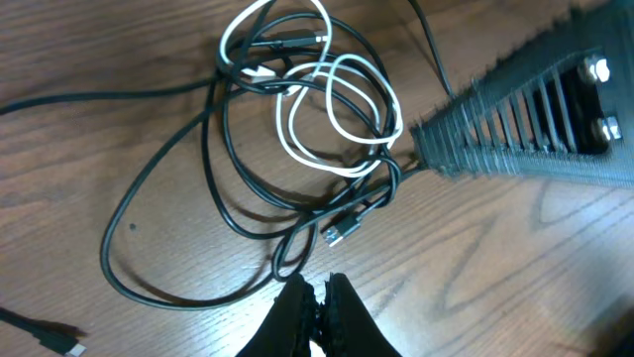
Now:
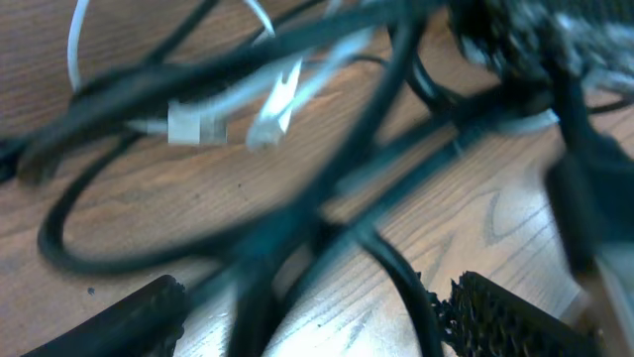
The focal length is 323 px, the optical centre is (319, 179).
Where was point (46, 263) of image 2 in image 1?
[91, 194]
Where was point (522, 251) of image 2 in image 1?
[568, 242]
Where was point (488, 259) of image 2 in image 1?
[532, 245]
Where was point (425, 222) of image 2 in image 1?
[469, 199]
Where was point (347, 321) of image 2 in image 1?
[377, 289]
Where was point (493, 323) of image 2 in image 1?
on the gripper
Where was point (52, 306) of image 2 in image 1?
[96, 237]
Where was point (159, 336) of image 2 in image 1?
on the gripper
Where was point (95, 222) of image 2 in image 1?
[139, 160]
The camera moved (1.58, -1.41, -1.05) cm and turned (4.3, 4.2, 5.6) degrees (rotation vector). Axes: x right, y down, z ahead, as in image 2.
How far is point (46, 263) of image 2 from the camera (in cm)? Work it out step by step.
In image 1: (91, 194)
Lens distortion: small
With the camera's turn undone = (91, 194) rotated by (-4.3, -4.2, -5.6) degrees = (55, 245)
Disparity in y = 245 - 263 = -18 px
Pixels from centre = 245 - 179 = 66 px
Depth = (focal length * move down - pixels from centre * move ahead) / disparity = (323 * (-1.41) - 66 * (-1.05)) / (-18) = (-455.43 - (-69.3)) / (-18) = -386.13 / (-18) = 21.5 cm
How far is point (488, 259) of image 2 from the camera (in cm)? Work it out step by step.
In image 1: (532, 245)
Lens distortion: small
With the camera's turn undone = (532, 245) rotated by (-4.3, -4.2, -5.6) degrees = (509, 248)
Disparity in x = 509 - 488 = 21 px
Pixels from centre = 509 - 319 = 190 px
Depth = (focal length * move right - pixels from centre * move ahead) / disparity = (323 * 1.58 - 190 * (-1.05)) / 21 = (510.34 - (-199.5)) / 21 = 709.84 / 21 = 33.8 cm
